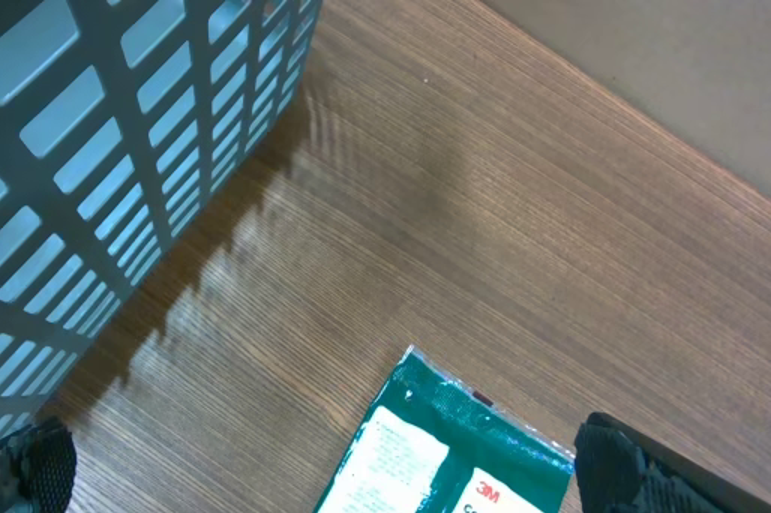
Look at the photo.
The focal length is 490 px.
- If the camera swivels sideways, in which direction, right or left, is the grey basket near (59, 119) lost before it is ever centred?
- right
- If the grey basket near (59, 119) were pushed directly away from the centre of the photo, which way would it move in the image, right or left?
- left
